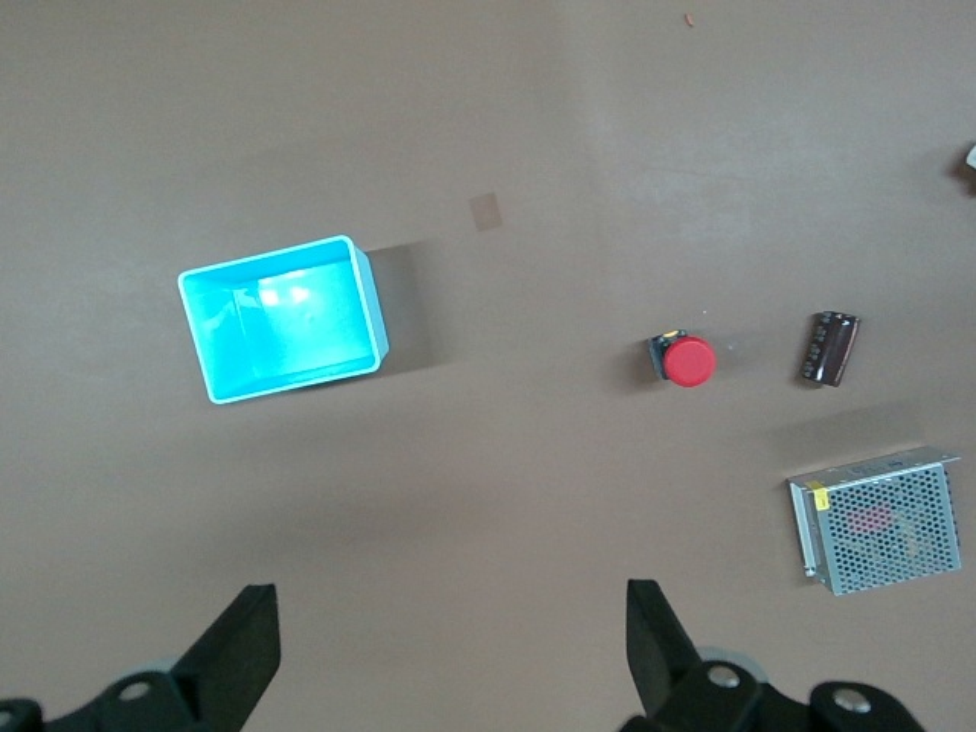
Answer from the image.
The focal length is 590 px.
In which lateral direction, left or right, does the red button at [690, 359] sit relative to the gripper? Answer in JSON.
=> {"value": "right"}
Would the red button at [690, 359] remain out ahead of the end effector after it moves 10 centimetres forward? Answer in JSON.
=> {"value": true}
